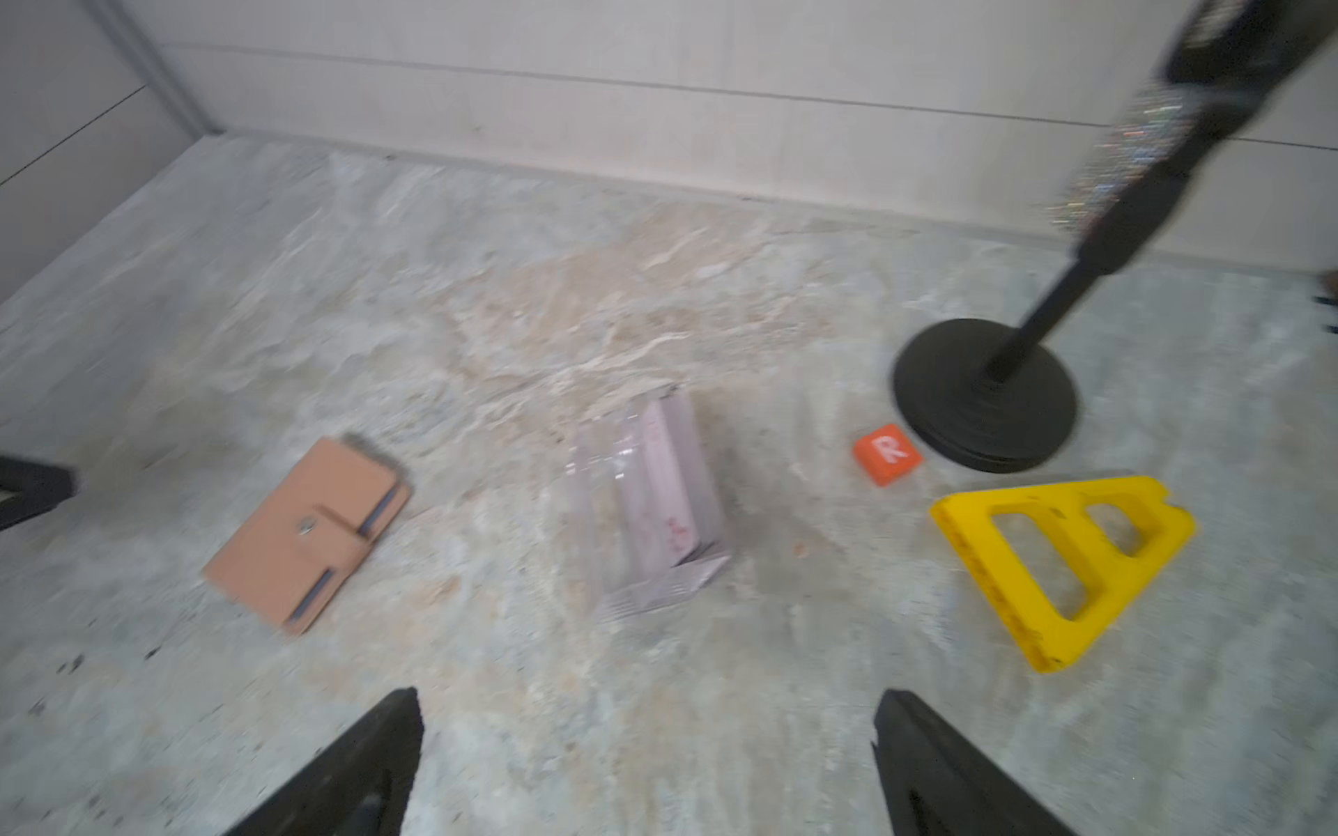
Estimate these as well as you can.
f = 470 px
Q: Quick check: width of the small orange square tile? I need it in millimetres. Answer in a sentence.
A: It's about 36 mm across.
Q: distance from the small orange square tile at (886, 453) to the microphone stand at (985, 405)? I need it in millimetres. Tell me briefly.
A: Approximately 82 mm.
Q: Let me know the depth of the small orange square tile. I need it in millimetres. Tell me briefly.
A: About 306 mm from the camera.
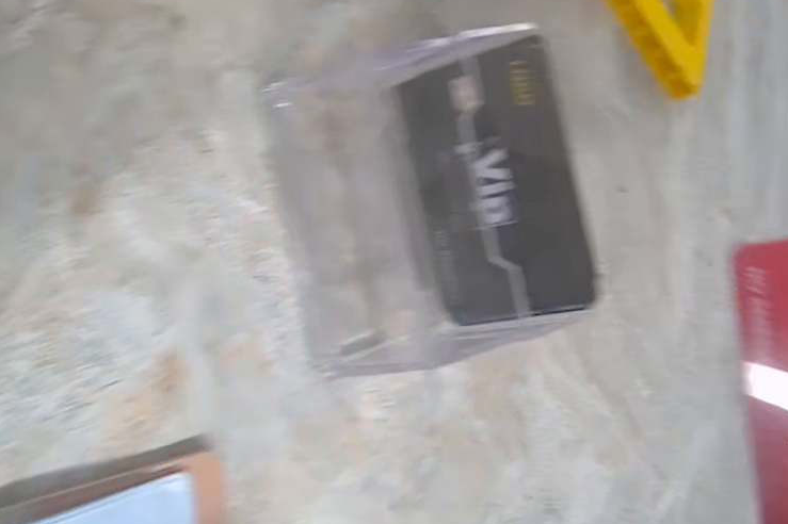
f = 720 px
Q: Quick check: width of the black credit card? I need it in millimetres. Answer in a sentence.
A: It's about 54 mm across.
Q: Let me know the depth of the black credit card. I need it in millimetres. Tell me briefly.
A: About 251 mm from the camera.
